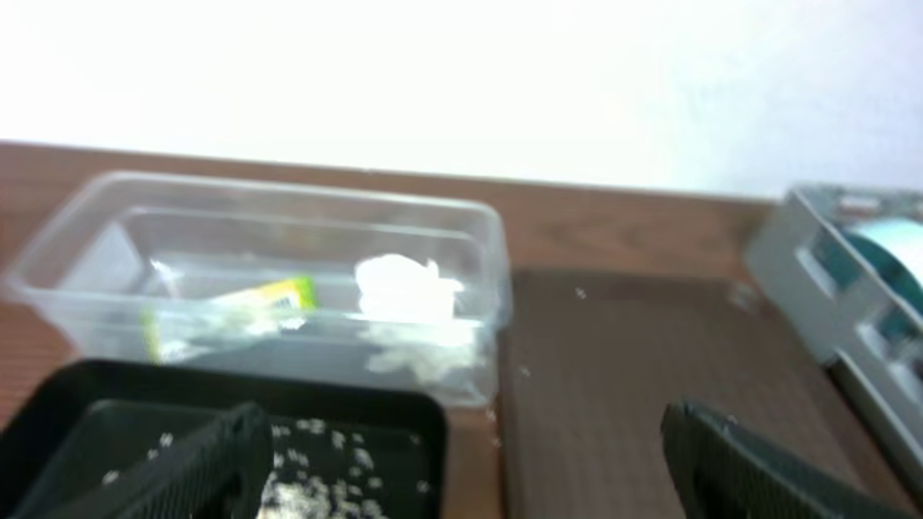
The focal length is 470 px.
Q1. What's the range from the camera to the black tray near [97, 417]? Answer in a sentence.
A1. It's about 33.0 centimetres away.

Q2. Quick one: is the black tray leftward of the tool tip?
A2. yes

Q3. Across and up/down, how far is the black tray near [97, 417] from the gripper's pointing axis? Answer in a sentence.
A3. Move 26.2 centimetres left and 17.4 centimetres down.

